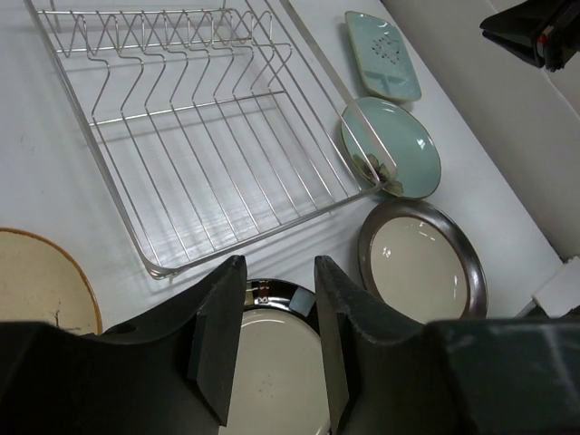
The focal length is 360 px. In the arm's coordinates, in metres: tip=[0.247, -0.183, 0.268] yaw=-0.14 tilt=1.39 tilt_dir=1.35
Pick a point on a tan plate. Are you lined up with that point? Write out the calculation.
Tan plate: at (45, 287)
Where the gripper would land if lowered straight down: (193, 349)
Error right in the picture ≈ -0.142 m
Error up in the picture ≈ 0.046 m
Picture right, in the arm's axes = (cos(yaw), sin(yaw)) = (cos(-0.14), sin(-0.14)) = (0.990, -0.140)
Picture up, in the arm's axes = (-sin(yaw), cos(yaw)) = (0.140, 0.990)
Move = error right × picture right + error up × picture up = -0.142 × (0.990, -0.140) + 0.046 × (0.140, 0.990) = (-0.134, 0.065) m
Target = tip + move = (0.247, -0.183) + (-0.134, 0.065) = (0.113, -0.118) m
Length of the move = √((-0.134)² + 0.065²) = 0.149 m
Lined up (within 0.02 m)? 0.149 ≥ 0.02, so no
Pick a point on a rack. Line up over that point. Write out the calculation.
Rack: at (208, 118)
Where the gripper would land if lowered straight down: (193, 349)
Error right in the picture ≈ -0.016 m, after correcting for the viewing angle (in raw pixels, the point is right of the landing spot)
Error up in the picture ≈ 0.301 m
Picture right, in the arm's axes = (cos(yaw), sin(yaw)) = (cos(-0.14), sin(-0.14)) = (0.990, -0.140)
Picture up, in the arm's axes = (-sin(yaw), cos(yaw)) = (0.140, 0.990)
Move = error right × picture right + error up × picture up = -0.016 × (0.990, -0.140) + 0.301 × (0.140, 0.990) = (0.026, 0.300) m
Target = tip + move = (0.247, -0.183) + (0.026, 0.300) = (0.273, 0.117) m
Length of the move = √(0.026² + 0.300²) = 0.301 m
Already lined up (within 0.02 m)? 0.301 ≥ 0.02, so no
